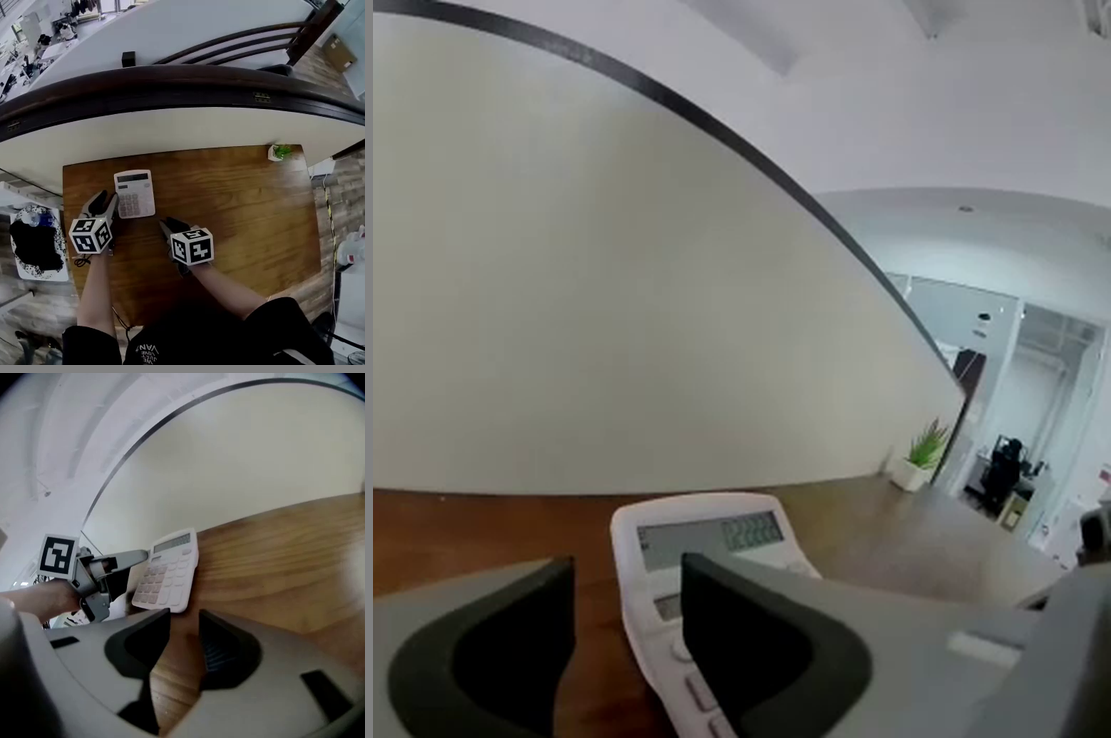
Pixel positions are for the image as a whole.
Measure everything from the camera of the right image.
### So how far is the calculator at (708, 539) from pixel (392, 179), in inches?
From the calculator at (708, 539) to pixel (392, 179) it is 9 in.

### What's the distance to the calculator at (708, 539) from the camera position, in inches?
Measured from the camera, the calculator at (708, 539) is 6 in away.

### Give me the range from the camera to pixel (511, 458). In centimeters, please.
Looking through the camera, pixel (511, 458) is about 14 cm away.

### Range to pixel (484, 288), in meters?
The camera is separated from pixel (484, 288) by 0.12 m.

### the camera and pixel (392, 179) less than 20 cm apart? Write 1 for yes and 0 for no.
1

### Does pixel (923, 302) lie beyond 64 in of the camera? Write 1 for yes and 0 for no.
1

